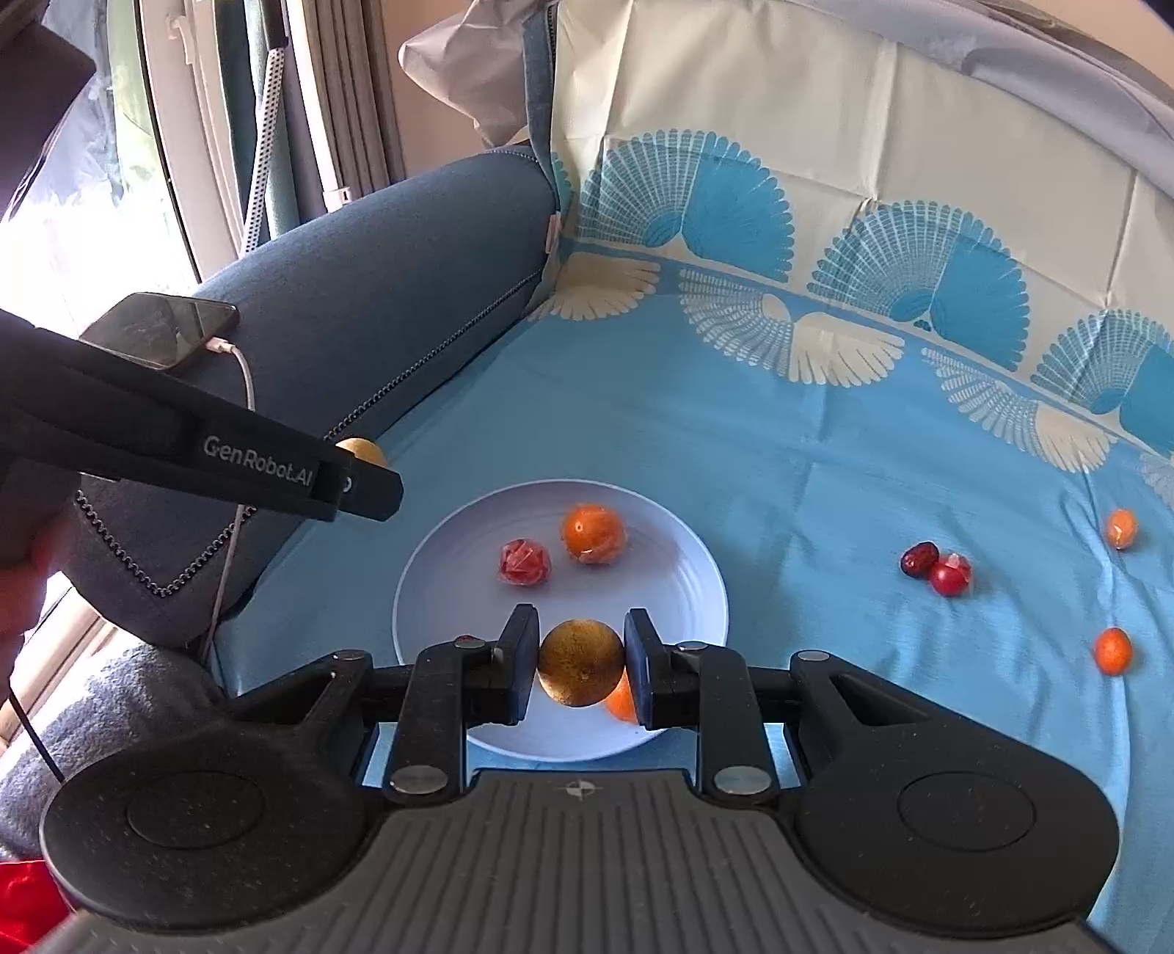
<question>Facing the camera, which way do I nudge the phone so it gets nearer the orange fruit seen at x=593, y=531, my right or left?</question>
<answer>left</answer>
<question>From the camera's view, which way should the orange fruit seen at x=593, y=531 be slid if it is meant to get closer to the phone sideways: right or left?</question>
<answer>left</answer>
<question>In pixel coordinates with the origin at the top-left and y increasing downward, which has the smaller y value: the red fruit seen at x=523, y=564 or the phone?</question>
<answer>the phone</answer>
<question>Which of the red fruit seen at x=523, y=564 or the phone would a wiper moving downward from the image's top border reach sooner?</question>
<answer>the phone</answer>
